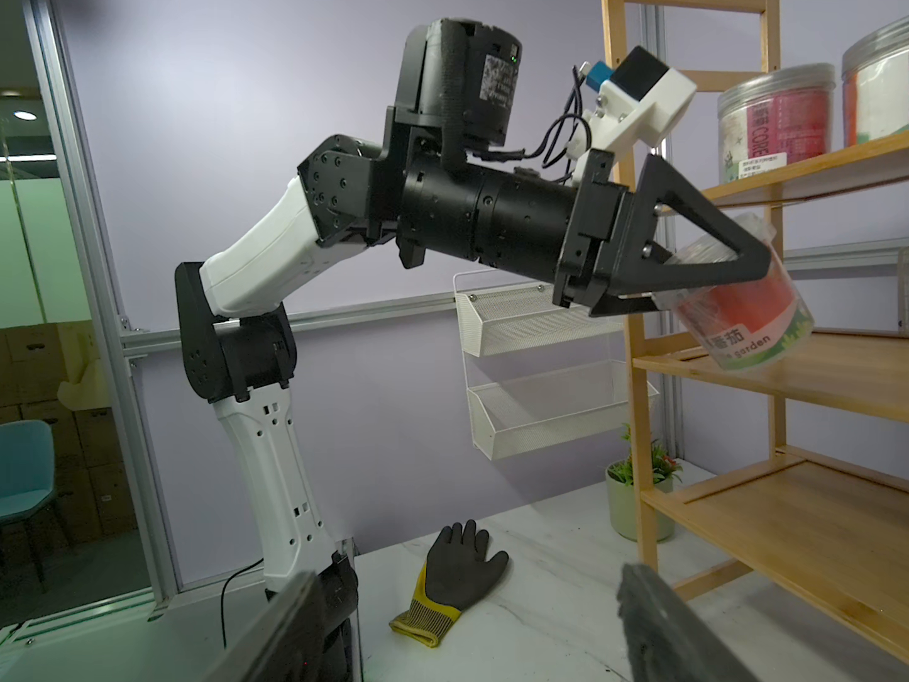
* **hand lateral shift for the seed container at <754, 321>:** right 0.157 m
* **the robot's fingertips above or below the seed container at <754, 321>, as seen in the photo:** below
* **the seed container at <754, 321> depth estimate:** 0.235 m
